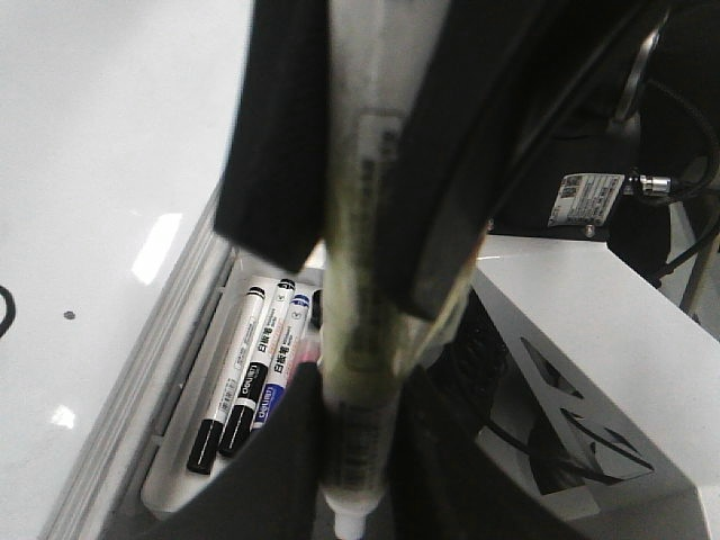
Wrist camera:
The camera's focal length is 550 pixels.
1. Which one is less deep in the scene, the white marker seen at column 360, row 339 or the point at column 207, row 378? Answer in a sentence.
Depth-wise, of the white marker seen at column 360, row 339 and the point at column 207, row 378, the nearer is the white marker seen at column 360, row 339.
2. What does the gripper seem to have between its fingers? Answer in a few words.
A whitish, pen-like object
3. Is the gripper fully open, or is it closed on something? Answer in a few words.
Closed on an object
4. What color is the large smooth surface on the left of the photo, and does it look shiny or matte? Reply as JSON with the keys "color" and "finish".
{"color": "white", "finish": "shiny"}
